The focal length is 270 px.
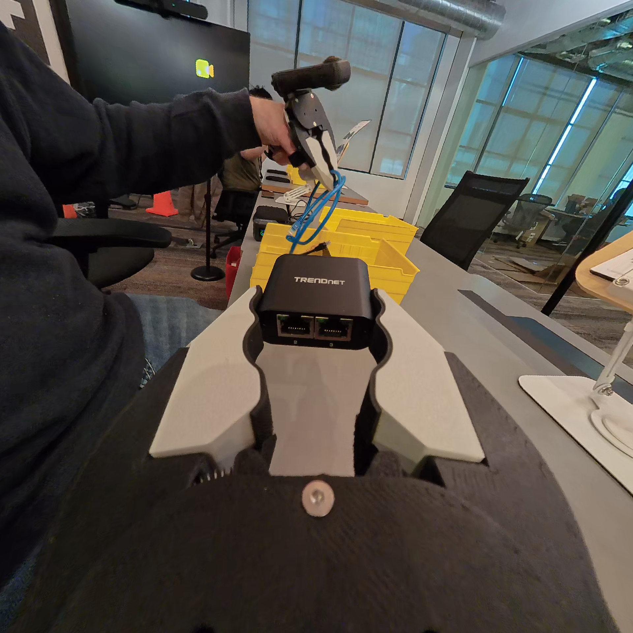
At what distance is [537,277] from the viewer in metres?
3.493

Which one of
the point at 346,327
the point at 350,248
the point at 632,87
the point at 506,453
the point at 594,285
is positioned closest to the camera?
the point at 506,453

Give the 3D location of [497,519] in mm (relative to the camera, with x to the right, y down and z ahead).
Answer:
(34, 39, 51)

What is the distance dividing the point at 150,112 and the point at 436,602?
1.850 ft

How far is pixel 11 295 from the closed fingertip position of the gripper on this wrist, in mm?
218

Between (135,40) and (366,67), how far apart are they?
3207 millimetres

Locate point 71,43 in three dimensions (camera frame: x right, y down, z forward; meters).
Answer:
(-0.472, -0.526, 0.512)

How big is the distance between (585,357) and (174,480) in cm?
71.7

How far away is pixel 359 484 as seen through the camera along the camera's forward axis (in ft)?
0.170

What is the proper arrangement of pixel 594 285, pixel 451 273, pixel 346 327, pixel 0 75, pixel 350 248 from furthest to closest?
pixel 451 273 → pixel 350 248 → pixel 594 285 → pixel 0 75 → pixel 346 327

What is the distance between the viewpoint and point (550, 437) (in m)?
0.330

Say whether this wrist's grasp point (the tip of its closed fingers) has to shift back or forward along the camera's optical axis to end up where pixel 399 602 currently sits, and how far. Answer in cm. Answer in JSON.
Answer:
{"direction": "back", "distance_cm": 11.4}

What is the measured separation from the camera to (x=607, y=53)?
3.629 meters

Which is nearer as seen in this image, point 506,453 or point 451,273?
point 506,453

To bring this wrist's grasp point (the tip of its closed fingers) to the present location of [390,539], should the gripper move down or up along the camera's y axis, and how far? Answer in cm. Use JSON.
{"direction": "down", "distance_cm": 5.2}

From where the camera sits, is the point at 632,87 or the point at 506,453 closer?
the point at 506,453

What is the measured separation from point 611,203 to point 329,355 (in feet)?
22.198

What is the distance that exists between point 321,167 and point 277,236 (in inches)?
7.99

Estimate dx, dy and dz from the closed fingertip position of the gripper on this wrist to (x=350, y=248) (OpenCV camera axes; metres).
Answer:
(0.081, -0.151, 0.491)

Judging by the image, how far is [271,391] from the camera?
1.053 ft

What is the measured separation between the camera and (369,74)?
4.218 meters

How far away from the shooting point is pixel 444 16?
136.98 inches

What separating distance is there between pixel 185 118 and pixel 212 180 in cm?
183.1

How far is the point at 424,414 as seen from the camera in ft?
0.229

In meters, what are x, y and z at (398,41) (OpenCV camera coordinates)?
(1.243, -4.194, 4.044)

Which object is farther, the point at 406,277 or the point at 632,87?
the point at 632,87

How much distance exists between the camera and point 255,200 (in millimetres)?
2204
